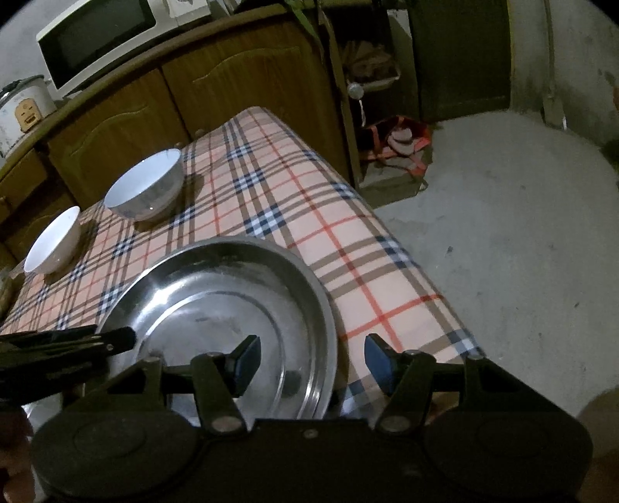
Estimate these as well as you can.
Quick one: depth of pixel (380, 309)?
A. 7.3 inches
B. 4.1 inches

A. 7.3 inches

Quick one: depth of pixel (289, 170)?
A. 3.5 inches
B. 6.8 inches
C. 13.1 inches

C. 13.1 inches

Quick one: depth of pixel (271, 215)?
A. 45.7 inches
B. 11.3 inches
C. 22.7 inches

B. 11.3 inches

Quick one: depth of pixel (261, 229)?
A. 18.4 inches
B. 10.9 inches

B. 10.9 inches

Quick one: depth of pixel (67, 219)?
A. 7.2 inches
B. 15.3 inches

B. 15.3 inches

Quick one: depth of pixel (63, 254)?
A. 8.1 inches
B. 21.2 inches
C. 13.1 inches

C. 13.1 inches

